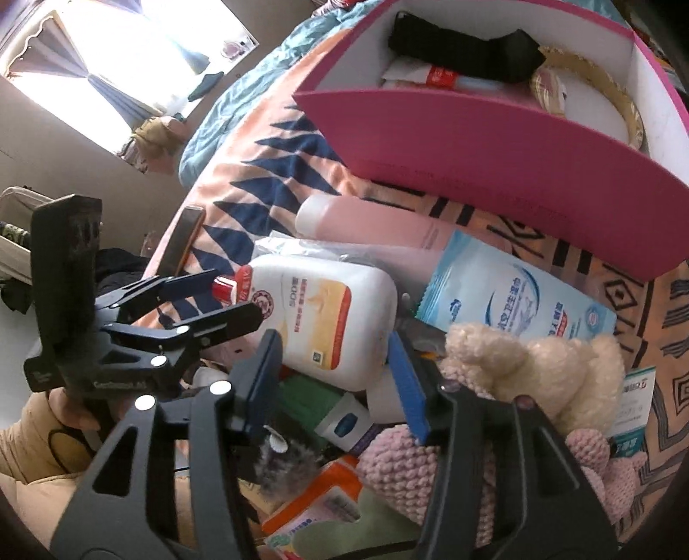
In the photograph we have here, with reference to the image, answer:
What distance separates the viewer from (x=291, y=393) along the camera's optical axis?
0.18 meters

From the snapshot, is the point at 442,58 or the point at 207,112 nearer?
the point at 442,58

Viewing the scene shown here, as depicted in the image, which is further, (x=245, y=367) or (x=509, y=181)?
(x=509, y=181)

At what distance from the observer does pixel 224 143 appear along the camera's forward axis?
413 mm

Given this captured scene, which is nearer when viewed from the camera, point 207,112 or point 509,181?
point 509,181

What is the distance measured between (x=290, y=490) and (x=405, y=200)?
22.5 cm

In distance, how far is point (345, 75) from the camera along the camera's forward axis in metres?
0.18

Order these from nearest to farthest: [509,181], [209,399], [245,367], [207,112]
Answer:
[209,399] < [245,367] < [509,181] < [207,112]

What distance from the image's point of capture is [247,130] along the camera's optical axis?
0.38m

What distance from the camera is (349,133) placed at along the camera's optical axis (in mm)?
175

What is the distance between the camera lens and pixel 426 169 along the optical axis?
17.2 cm

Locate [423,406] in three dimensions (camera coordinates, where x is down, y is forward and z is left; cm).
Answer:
(4.1, 6.9, -2.7)

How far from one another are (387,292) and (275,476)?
120 mm

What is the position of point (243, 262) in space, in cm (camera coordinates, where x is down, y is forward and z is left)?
(-0.8, 27.8, 9.8)

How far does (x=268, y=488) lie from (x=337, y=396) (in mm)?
78

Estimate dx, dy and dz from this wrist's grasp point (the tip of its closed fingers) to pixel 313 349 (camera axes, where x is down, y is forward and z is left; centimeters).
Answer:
(0.7, 1.2, 1.2)

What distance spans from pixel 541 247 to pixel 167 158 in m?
2.15

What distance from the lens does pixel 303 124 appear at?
30.7 cm

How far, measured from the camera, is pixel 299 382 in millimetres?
179

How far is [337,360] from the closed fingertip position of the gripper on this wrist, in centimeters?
1.2

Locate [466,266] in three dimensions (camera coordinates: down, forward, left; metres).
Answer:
(-0.002, 0.140, -0.076)

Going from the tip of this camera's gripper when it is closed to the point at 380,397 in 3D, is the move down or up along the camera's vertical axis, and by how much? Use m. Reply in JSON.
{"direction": "down", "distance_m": 0.038}

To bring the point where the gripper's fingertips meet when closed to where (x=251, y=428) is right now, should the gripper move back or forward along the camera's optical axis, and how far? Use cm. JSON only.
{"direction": "back", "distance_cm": 6.5}

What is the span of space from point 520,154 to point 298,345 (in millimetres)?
162

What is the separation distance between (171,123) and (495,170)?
6.962ft

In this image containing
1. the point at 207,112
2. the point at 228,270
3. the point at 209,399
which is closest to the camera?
the point at 209,399

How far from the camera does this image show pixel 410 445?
0.08 meters
